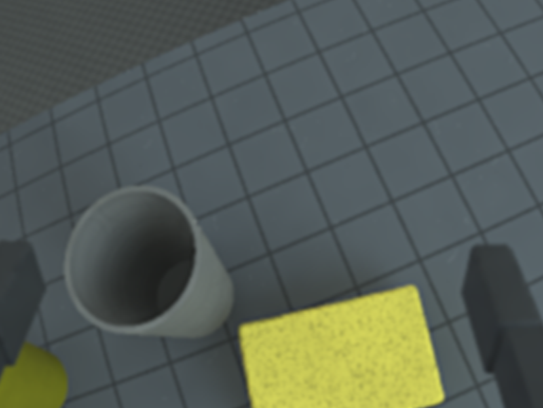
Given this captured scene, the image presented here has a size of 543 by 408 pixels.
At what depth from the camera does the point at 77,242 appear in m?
0.306

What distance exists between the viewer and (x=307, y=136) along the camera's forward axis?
0.403 meters

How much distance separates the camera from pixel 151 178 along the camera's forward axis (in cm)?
41.7

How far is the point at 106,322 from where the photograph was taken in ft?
0.945

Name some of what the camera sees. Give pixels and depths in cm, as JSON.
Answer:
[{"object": "cup", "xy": [146, 267], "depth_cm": 36.7}, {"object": "sponge", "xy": [339, 364], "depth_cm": 31.7}]

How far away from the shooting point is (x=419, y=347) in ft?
1.020

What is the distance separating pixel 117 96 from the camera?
1.472 feet

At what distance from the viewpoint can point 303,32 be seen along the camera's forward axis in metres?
0.433
